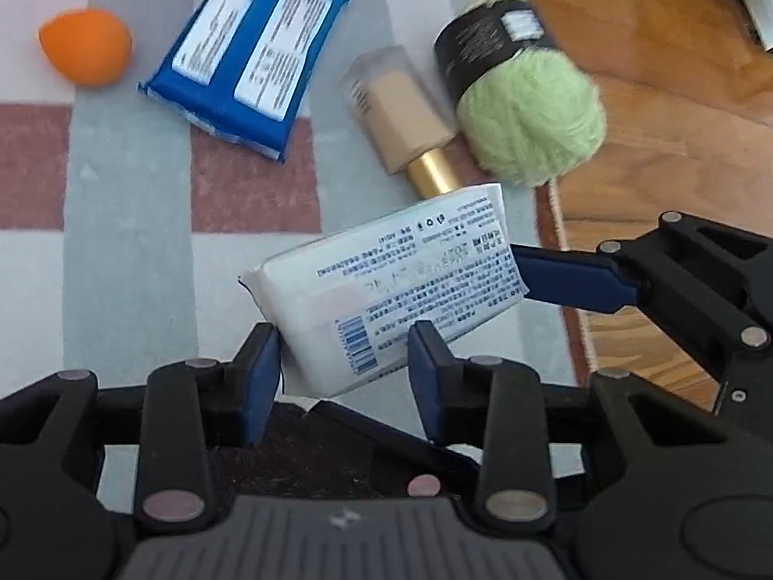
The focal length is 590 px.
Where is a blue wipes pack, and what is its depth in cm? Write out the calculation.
Position in the image: (250, 51)
Edges: (188, 21), (311, 73)
Size in the image = sqrt((311 - 188)**2 + (73 - 21)**2) = 134 px
True size ~ 7.7 cm
Depth = focal length * true size / size in the image = 590 * 7.7 / 134 = 33.9 cm
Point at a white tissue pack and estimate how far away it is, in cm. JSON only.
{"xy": [399, 284], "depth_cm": 14.4}
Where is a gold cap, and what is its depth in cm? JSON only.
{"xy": [435, 173], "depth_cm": 33.0}
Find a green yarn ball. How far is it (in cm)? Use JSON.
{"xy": [523, 102], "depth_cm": 31.6}
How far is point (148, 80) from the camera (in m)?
0.31
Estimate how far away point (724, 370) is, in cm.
10.7
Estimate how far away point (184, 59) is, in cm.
30.1
